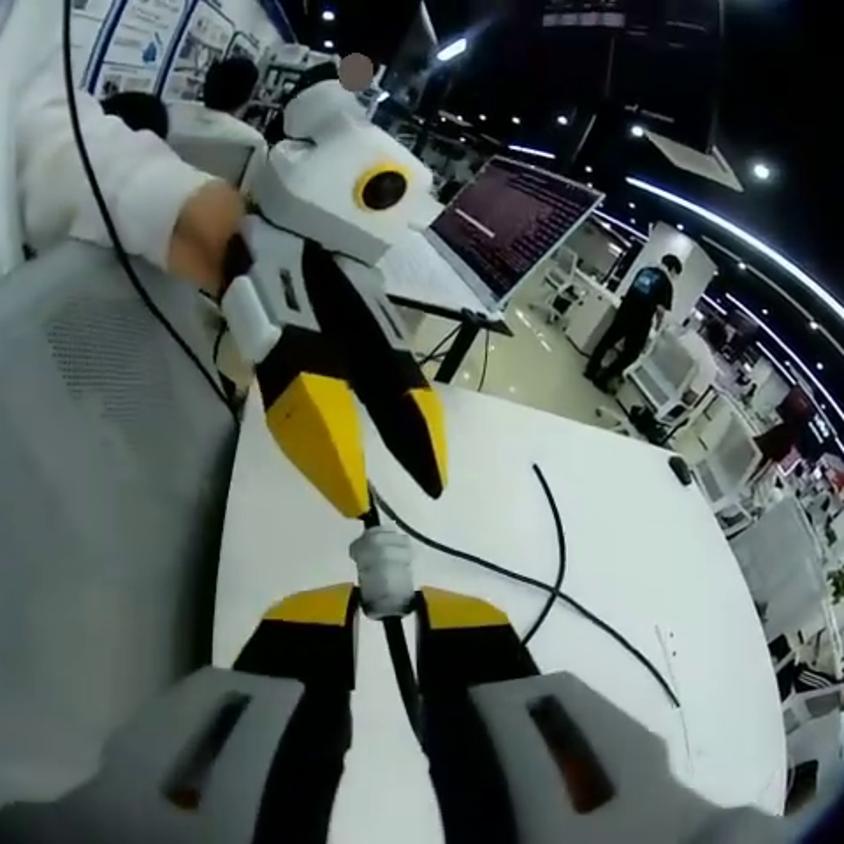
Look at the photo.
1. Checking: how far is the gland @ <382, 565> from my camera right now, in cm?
11.9cm
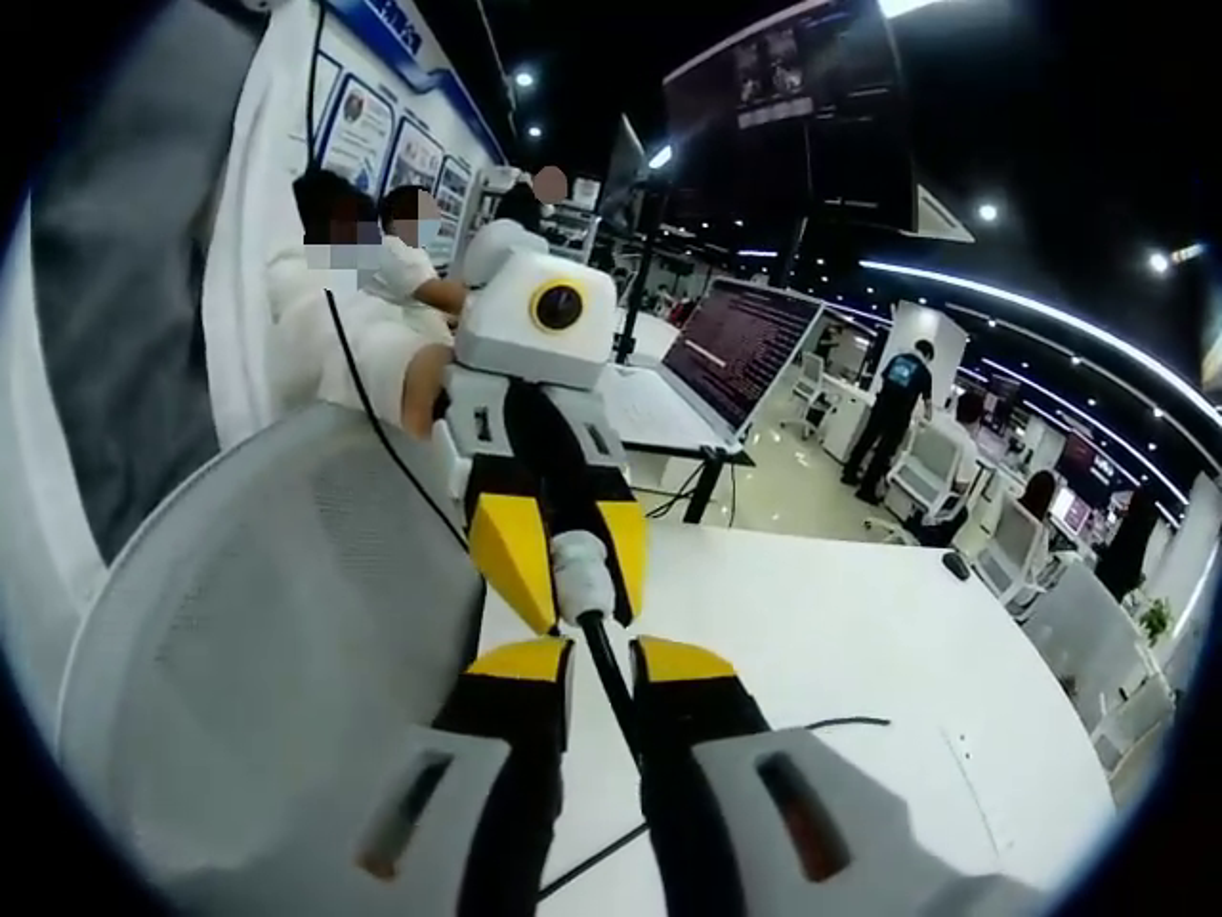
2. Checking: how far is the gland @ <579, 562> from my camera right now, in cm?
13.1cm
